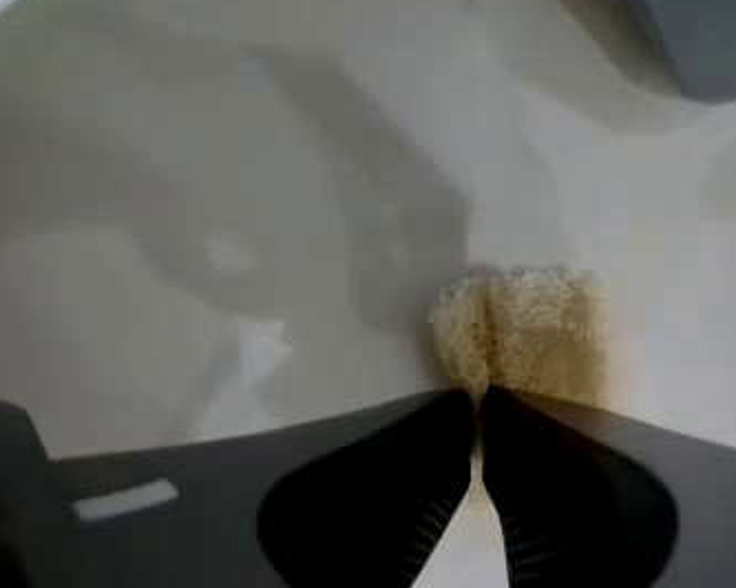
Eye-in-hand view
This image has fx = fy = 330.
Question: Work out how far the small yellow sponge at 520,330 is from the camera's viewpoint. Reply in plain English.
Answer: The depth is 9.7 cm.

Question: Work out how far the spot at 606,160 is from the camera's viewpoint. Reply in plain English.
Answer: The depth is 7.4 cm.

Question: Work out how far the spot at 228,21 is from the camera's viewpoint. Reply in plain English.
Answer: The depth is 8.5 cm.

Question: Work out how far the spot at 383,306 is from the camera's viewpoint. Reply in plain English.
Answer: The depth is 10.8 cm.

